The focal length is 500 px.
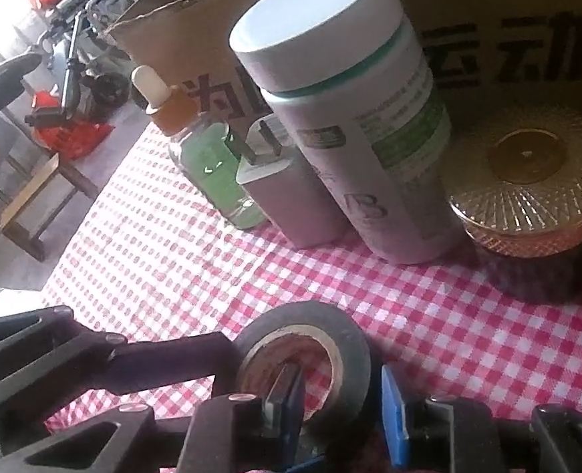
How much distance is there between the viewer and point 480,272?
166mm

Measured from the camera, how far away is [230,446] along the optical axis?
0.253ft

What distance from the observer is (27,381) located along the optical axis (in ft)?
0.442

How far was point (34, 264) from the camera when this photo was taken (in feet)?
4.537

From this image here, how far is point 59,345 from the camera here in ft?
0.510

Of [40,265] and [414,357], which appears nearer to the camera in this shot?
[414,357]

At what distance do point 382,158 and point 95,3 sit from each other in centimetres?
153.4

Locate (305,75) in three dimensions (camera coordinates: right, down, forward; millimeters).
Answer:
(3, -42, 126)

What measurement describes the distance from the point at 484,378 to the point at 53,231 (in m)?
1.498

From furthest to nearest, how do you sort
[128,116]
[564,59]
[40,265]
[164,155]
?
1. [128,116]
2. [40,265]
3. [164,155]
4. [564,59]

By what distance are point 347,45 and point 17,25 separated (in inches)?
84.89

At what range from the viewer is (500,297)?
0.514 ft

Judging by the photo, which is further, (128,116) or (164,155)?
(128,116)

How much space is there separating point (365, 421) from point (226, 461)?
0.207 feet

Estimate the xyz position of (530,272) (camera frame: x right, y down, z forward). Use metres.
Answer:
(0.071, 0.011, 0.136)

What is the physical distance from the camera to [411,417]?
0.299 feet

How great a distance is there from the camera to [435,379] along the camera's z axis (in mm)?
151

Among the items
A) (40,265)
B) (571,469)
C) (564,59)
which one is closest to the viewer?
(571,469)

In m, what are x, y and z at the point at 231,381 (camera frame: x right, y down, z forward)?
(-0.020, 0.047, 0.159)

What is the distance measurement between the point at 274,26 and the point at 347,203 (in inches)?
2.57

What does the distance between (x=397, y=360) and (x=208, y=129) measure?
12.8 centimetres

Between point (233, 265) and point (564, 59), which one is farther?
point (233, 265)

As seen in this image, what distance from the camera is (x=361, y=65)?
4.92 inches
